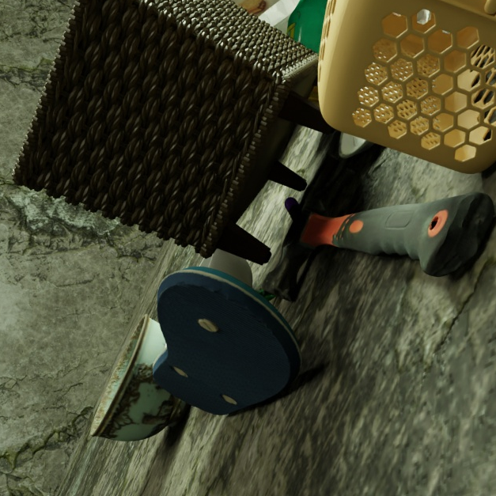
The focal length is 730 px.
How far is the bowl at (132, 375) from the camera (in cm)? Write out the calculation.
Opposite edges: (150, 317), (96, 437)
Real size parallel to the image plane ~ 16.5 cm
Apparent size = sqrt((150 - 96)**2 + (437 - 317)**2) = 132 px
Distance = focal length * real size / apparent size = 730 * 16.5 / 132 = 91.2 cm
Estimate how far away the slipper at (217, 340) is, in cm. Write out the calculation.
Opposite edges: (216, 269), (216, 415)
Real size parallel to the image plane ~ 11.8 cm
Apparent size = 415 - 269 = 146 px
Distance = focal length * real size / apparent size = 730 * 11.8 / 146 = 59.0 cm
